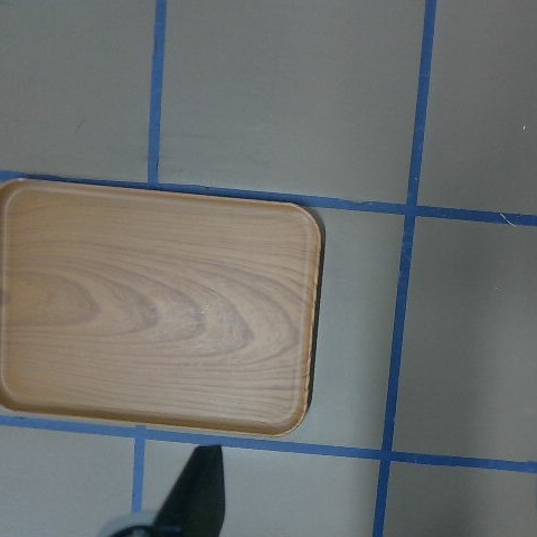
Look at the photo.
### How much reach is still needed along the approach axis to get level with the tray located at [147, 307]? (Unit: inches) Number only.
13.2

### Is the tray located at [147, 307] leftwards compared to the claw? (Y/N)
Y

